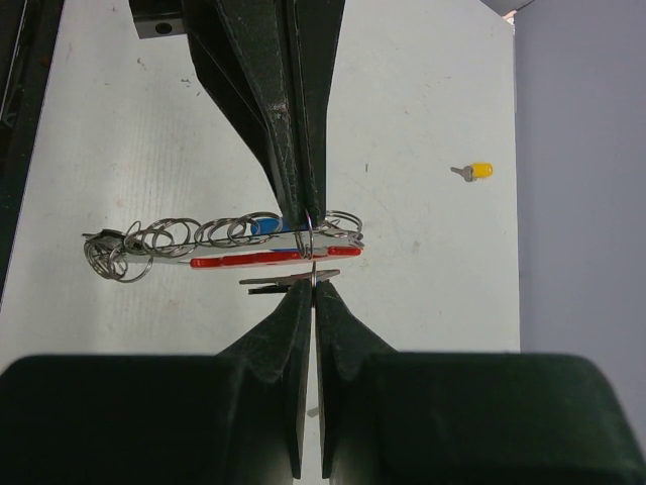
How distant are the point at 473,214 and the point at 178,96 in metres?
0.468

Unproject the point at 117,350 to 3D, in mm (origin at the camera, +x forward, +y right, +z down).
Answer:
(331, -171, 91)

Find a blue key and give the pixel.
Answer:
(265,225)

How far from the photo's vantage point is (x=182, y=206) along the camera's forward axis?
0.376 meters

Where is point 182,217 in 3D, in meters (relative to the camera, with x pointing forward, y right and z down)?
(0.374, -0.131, -0.022)

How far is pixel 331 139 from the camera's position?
490mm

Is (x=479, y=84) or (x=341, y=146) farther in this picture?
(x=479, y=84)

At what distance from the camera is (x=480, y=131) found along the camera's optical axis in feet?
2.217

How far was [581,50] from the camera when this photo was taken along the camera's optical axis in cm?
67.0

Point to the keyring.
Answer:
(272,259)

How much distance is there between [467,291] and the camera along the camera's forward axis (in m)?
0.603

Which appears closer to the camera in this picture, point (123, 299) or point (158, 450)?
point (158, 450)

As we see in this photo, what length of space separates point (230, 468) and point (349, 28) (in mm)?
581

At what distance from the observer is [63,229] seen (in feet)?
1.051

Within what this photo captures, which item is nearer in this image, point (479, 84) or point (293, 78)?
point (293, 78)

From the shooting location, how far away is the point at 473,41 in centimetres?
69.8

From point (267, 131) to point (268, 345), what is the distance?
0.074m

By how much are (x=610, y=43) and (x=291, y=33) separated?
0.753m

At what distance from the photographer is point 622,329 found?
56.1cm
